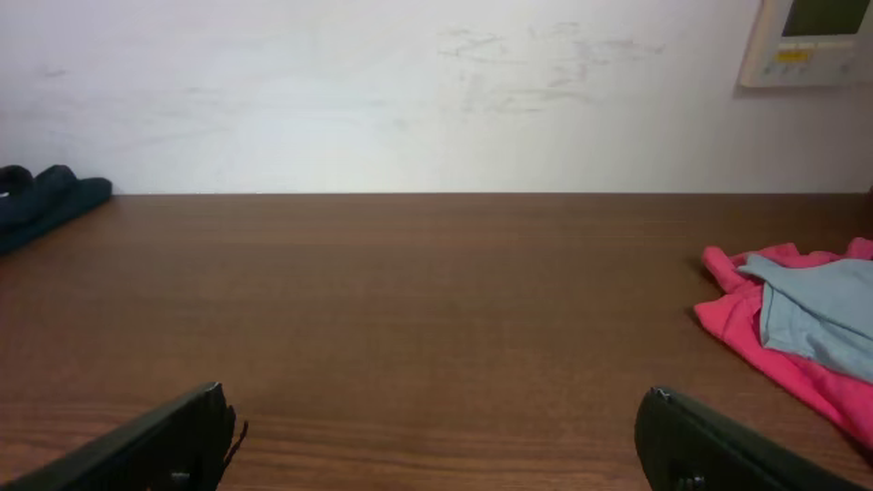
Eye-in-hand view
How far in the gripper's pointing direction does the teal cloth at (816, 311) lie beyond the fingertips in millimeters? 223
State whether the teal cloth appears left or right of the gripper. right
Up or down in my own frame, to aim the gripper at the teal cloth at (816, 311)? down
